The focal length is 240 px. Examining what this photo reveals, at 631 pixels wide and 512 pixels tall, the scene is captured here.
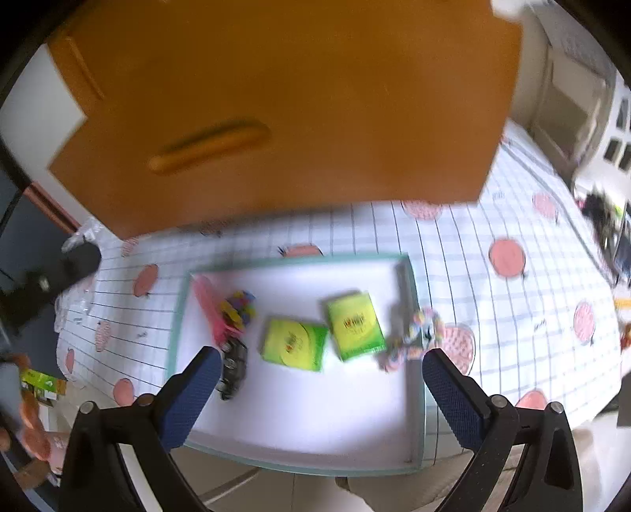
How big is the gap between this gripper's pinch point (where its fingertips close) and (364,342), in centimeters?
9.7

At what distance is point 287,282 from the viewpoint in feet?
0.886

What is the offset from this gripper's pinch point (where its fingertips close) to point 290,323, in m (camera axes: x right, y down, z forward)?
(-0.026, 0.019, 0.107)

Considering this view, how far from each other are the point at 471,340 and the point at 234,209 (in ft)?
0.859

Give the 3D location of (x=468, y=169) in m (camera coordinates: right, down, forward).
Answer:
(0.113, -0.073, 0.142)

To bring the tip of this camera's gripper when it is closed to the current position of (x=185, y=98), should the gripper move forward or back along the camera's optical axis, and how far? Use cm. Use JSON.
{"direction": "back", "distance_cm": 2.3}

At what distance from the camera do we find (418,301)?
20.8cm

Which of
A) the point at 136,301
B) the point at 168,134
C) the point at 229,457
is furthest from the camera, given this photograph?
the point at 136,301

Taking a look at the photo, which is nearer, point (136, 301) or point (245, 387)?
point (245, 387)

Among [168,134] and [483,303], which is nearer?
[168,134]

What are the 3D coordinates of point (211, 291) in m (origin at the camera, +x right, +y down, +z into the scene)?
(-0.132, 0.029, 0.288)

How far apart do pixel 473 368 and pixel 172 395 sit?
23.8 centimetres

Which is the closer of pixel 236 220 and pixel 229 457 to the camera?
pixel 229 457

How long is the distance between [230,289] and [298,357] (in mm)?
124

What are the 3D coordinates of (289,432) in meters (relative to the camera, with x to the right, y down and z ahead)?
(-0.025, 0.160, 0.195)

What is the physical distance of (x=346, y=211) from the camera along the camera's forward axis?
11.77 inches

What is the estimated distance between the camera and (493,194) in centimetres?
26.2

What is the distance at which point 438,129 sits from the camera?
0.388ft

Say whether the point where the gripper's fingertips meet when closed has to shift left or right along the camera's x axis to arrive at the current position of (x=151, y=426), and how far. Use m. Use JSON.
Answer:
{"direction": "left", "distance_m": 0.049}

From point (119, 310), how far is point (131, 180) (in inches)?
11.14

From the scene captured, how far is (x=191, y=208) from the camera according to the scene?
21.4 centimetres

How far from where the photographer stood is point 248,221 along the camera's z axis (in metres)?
0.329

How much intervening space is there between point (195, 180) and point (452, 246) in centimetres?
27.3

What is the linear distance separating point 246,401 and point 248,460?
0.070 meters

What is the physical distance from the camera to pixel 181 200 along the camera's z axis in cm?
20.3

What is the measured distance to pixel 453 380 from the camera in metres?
0.070

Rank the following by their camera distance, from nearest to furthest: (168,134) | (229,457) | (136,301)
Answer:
1. (168,134)
2. (229,457)
3. (136,301)
